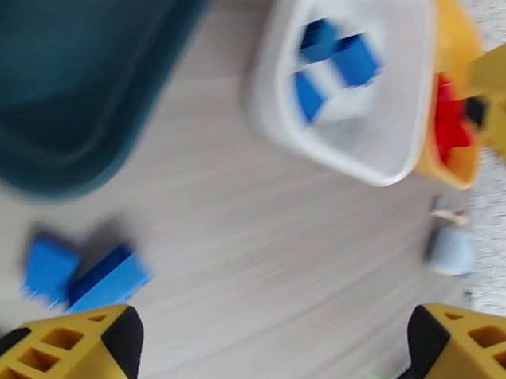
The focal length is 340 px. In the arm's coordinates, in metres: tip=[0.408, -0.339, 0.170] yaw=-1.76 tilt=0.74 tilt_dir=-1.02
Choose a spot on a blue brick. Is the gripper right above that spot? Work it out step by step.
Blue brick: at (53, 263)
Where the gripper would land: (139, 238)
Offset right in the picture ≈ -0.064 m
Offset up in the picture ≈ -0.011 m
Picture right, in the arm's axes = (cos(yaw), sin(yaw)) = (cos(-1.76), sin(-1.76)) = (-0.188, -0.982)
Picture up, in the arm's axes = (-sin(yaw), cos(yaw)) = (0.982, -0.188)
Move = offset right * picture right + offset up * picture up = -0.064 * (-0.188, -0.982) + (-0.011) * (0.982, -0.188) = (0.001, 0.065) m
Goal = tip + move = (0.408, -0.339) + (0.001, 0.065) = (0.409, -0.274) m
Length of the move = sqrt(0.001^2 + 0.065^2) = 0.065 m
Lined up (within 0.02 m)? 0.065 >= 0.02, so no
